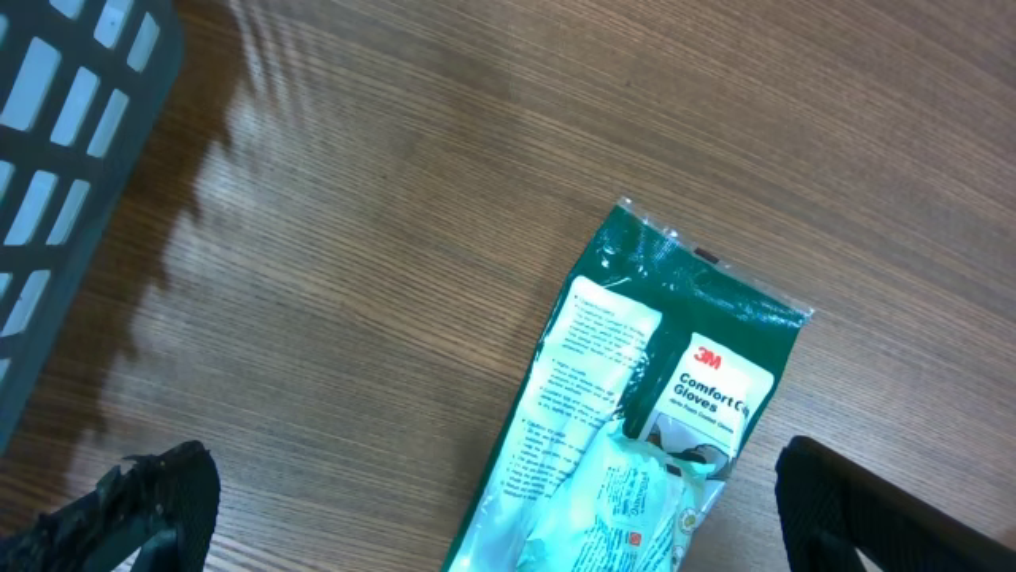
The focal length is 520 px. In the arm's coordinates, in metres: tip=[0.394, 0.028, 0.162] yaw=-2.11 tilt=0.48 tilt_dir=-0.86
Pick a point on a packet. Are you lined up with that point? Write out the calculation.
Packet: at (664, 347)
Going straight down, the gripper lands at: (452, 351)
Error right in the image ≈ 0.111 m
Error up in the image ≈ 0.003 m
Image right, in the arm's axes = (cos(yaw), sin(yaw)) = (cos(-2.11), sin(-2.11)) = (-0.513, -0.858)
Image up, in the arm's axes = (-sin(yaw), cos(yaw)) = (0.858, -0.513)
Move = error right × image right + error up × image up = 0.111 × (-0.513, -0.858) + 0.003 × (0.858, -0.513) = (-0.054, -0.097) m
New position = tip + move = (0.394, 0.028) + (-0.054, -0.097) = (0.340, -0.069) m
Length of the move = √((-0.054)² + (-0.097)²) = 0.111 m
Lined up (within 0.02 m)? 0.111 ≥ 0.02, so no
